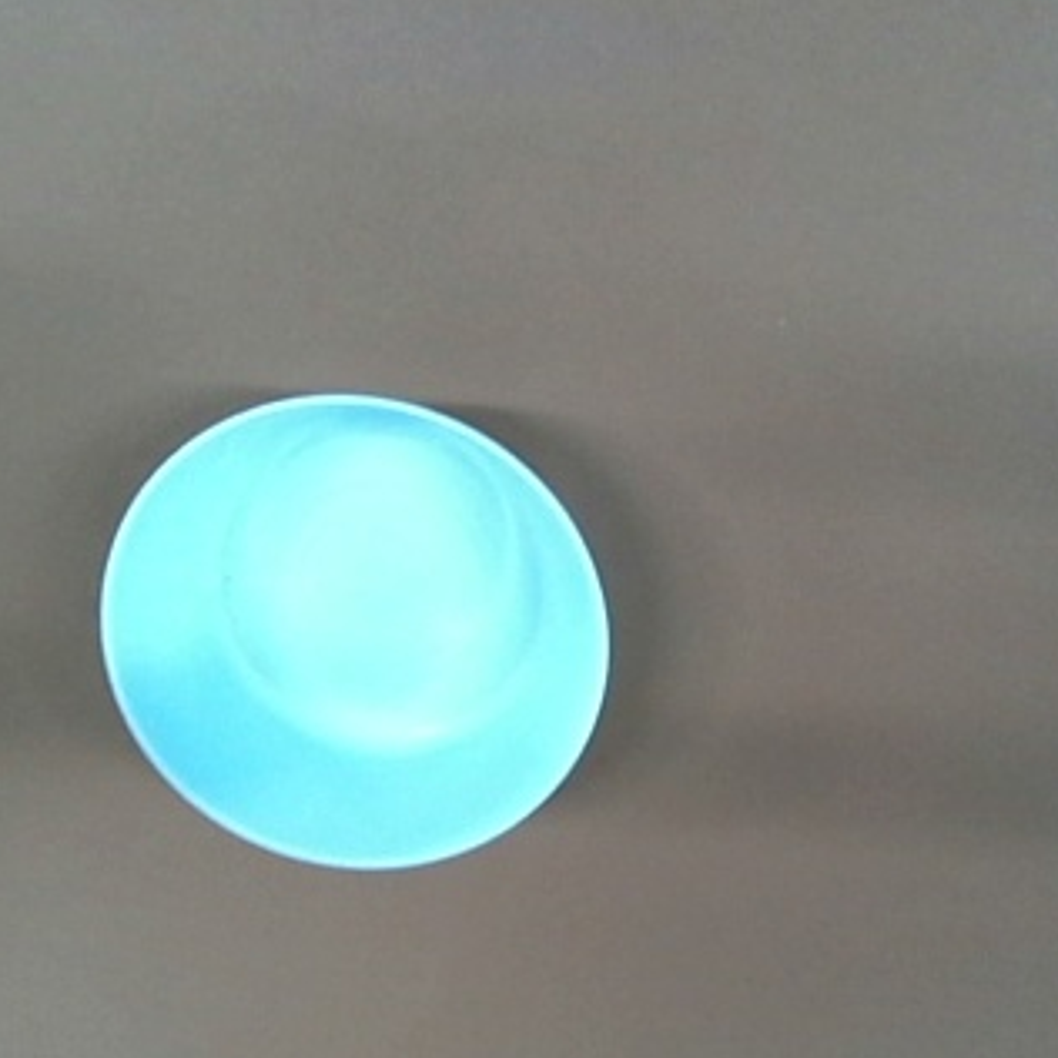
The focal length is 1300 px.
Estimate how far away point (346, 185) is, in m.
0.306
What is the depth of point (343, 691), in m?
0.351
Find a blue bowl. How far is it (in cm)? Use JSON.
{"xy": [356, 627], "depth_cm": 34.4}
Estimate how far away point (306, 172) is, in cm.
30.4
